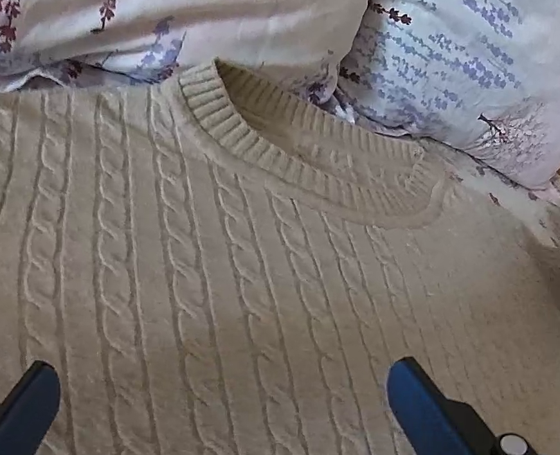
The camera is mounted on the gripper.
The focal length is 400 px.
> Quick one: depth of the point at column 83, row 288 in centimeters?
13.4 cm
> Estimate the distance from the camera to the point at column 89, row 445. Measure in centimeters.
10.0 cm
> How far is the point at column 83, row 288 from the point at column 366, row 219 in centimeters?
16.5 cm
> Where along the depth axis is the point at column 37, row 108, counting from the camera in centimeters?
17.2 cm
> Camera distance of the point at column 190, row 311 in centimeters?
14.8 cm
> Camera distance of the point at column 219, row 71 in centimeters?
20.8 cm
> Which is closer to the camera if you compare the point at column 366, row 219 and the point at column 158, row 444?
the point at column 158, row 444
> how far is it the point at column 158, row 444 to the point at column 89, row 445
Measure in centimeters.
2.3 cm
